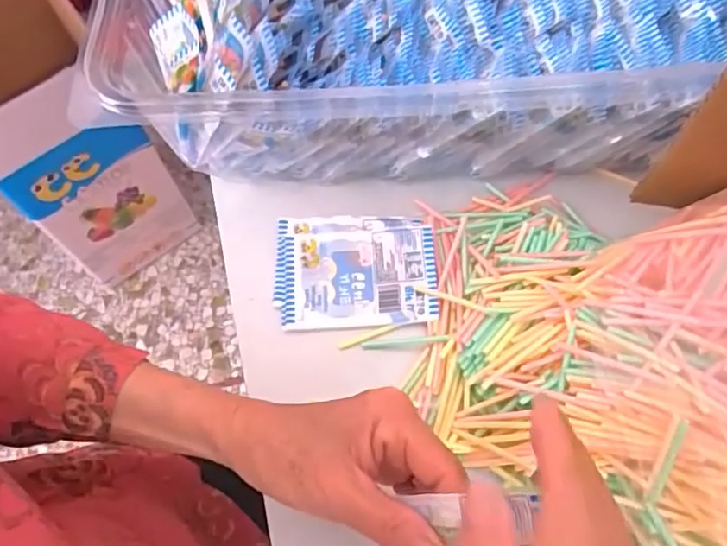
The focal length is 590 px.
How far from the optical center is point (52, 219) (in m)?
0.916

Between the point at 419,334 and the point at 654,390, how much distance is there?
145mm

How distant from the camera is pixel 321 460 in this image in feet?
0.882

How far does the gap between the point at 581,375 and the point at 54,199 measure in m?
0.818

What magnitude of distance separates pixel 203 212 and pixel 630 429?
40.21 inches

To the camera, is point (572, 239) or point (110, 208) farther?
point (110, 208)

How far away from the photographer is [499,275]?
38.6cm

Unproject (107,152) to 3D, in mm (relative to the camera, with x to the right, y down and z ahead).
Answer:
(-384, -181, 889)

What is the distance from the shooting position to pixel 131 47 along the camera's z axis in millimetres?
374

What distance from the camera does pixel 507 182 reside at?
1.482 ft

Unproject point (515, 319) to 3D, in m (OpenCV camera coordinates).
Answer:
(0.094, 0.029, 0.366)

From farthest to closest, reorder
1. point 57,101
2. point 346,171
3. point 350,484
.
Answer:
point 57,101
point 346,171
point 350,484

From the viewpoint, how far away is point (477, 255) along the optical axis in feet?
1.333

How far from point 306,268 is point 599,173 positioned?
0.226m

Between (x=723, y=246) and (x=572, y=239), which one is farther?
(x=572, y=239)

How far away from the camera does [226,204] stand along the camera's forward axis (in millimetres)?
444

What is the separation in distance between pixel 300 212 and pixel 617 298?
0.228 metres

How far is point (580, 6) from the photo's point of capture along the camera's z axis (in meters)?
0.420

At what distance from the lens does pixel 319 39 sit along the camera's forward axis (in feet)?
1.428

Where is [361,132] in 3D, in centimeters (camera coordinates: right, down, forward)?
(-0.1, -9.3, 39.3)

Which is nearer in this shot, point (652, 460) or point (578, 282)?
point (652, 460)

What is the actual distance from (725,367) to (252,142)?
311 millimetres

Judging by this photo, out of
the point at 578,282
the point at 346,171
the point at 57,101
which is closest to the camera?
the point at 578,282
